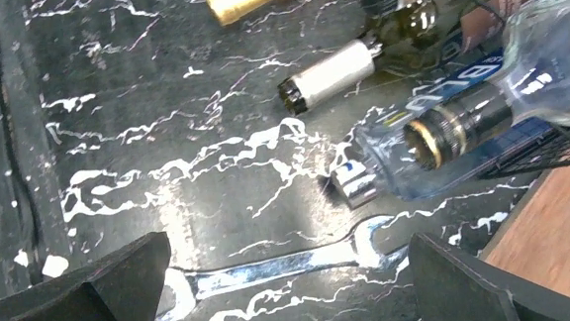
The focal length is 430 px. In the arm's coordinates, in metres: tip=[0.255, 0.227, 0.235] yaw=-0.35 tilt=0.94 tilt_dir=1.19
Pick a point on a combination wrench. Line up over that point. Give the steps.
Combination wrench: at (269, 273)
Going straight down, the gripper lands at: (277, 223)
Offset right in the image ≈ -0.007 m
Offset up in the image ≈ -0.043 m
Image right, in the arm's axes = (cos(yaw), sin(yaw)) = (cos(-0.35), sin(-0.35)) = (0.939, -0.343)
Image up, in the arm's axes = (-sin(yaw), cos(yaw)) = (0.343, 0.939)
Move = offset right * image right + offset up * image up = -0.007 * (0.939, -0.343) + (-0.043) * (0.343, 0.939) = (-0.021, -0.038) m
New position = tip + move = (0.255, 0.227) + (-0.021, -0.038) = (0.234, 0.189) m
Distance to move = sqrt((-0.021)^2 + (-0.038)^2) = 0.043 m
Lined up already (within 0.02 m)? 0.043 >= 0.02, so no
